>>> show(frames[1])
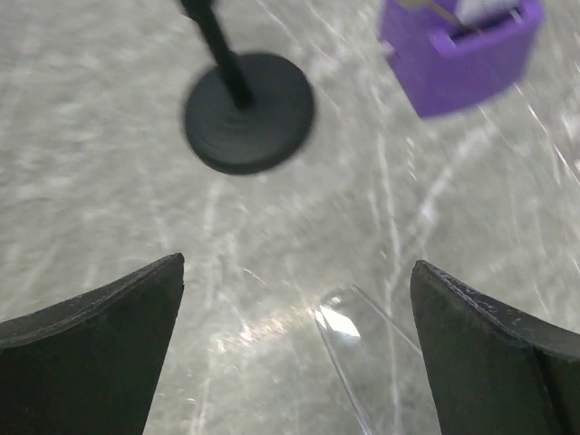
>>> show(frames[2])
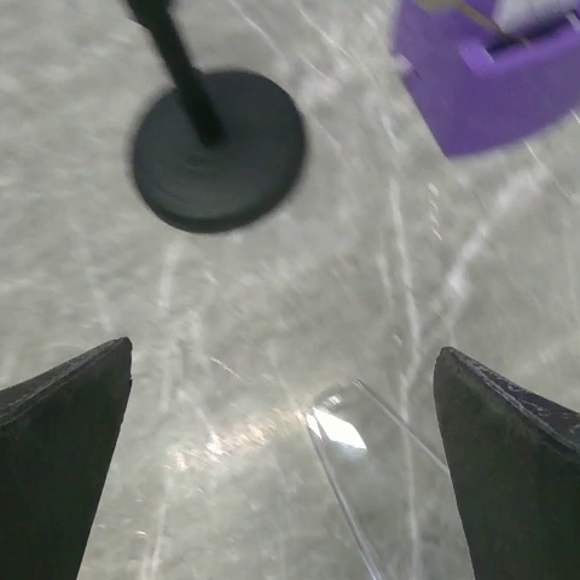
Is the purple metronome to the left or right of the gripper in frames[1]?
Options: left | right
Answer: right
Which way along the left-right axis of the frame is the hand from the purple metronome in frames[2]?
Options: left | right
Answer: left
